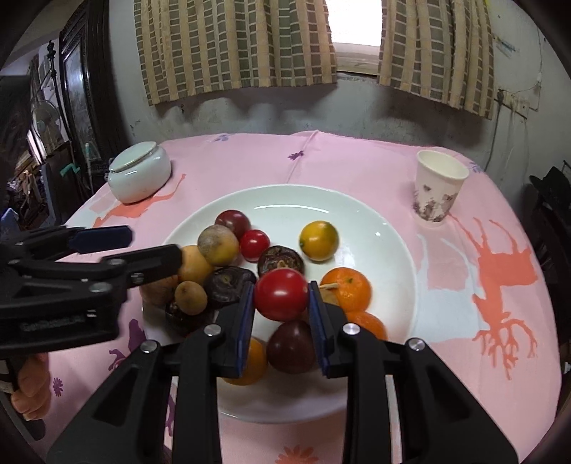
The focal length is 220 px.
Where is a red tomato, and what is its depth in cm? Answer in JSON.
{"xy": [281, 299], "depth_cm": 10.5}
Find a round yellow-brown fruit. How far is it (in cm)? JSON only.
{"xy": [218, 245], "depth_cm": 19.0}
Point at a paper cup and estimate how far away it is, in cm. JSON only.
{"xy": [439, 189], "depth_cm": 20.1}
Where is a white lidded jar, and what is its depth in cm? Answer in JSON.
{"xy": [139, 175], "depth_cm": 31.9}
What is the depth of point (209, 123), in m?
0.948
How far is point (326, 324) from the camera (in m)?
0.082
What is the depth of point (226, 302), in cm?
17.1
